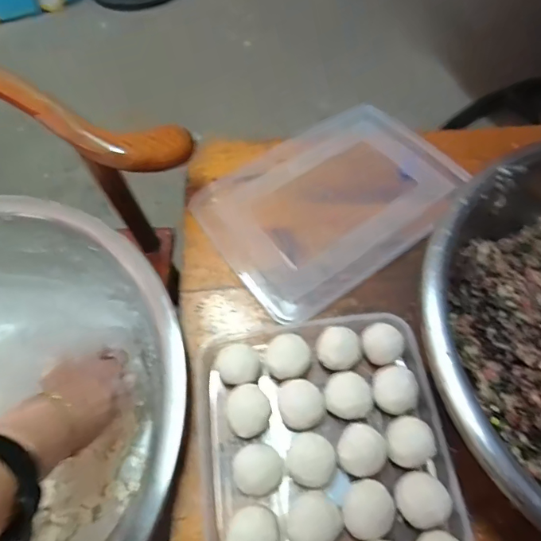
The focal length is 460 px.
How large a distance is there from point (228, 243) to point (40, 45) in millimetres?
1590

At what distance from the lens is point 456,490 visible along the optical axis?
0.39 m

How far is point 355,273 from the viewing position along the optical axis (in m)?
0.51

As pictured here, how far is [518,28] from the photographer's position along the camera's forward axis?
49.57 inches

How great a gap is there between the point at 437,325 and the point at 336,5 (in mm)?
1511

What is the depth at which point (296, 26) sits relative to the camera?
5.289 feet

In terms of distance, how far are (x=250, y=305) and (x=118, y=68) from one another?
5.194ft

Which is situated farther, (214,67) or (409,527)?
(214,67)

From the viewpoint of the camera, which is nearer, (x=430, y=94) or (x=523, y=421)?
(x=523, y=421)

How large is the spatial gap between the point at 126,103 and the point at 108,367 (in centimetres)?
158.1

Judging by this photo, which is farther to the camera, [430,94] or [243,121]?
[243,121]

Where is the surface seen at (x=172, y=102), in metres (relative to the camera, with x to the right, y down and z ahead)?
(-0.393, -0.675, 1.819)

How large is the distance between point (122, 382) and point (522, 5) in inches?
55.29

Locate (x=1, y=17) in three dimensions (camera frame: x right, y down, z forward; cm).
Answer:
(-91.8, -86.2, 155.4)

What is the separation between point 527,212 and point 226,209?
34.7 cm

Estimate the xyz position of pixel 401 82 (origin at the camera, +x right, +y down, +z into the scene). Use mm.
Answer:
(437, -629, 1500)

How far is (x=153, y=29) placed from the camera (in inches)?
66.19

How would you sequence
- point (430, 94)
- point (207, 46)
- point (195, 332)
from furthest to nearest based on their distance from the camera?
point (207, 46) > point (430, 94) > point (195, 332)

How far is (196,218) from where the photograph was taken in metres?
0.56

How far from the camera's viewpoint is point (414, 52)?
56.53 inches

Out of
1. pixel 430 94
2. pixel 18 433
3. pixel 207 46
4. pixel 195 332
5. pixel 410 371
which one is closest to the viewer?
pixel 18 433

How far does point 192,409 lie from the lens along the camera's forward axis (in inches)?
17.55

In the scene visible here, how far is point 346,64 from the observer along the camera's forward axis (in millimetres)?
1614
